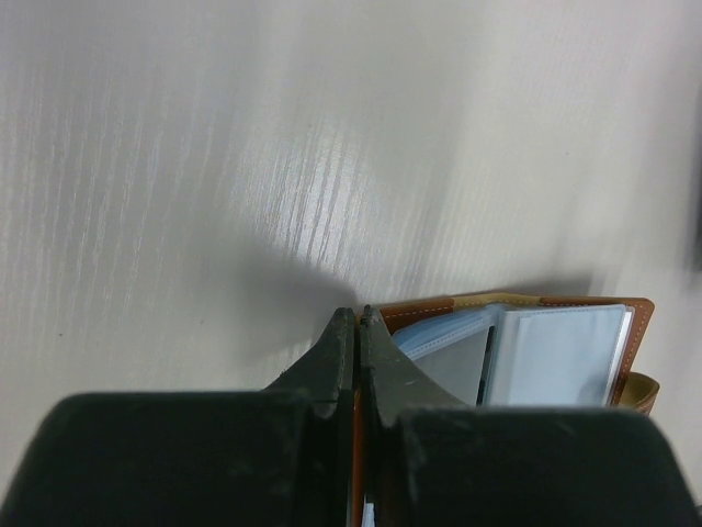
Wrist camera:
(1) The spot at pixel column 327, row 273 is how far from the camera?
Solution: 14.3 centimeters
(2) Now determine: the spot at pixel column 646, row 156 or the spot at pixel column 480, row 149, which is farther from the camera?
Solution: the spot at pixel column 646, row 156
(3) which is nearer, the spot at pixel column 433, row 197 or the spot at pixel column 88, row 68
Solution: the spot at pixel column 88, row 68
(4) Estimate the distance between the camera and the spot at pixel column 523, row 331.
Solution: 17.7 centimeters
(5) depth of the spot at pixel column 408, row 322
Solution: 16.0 centimeters
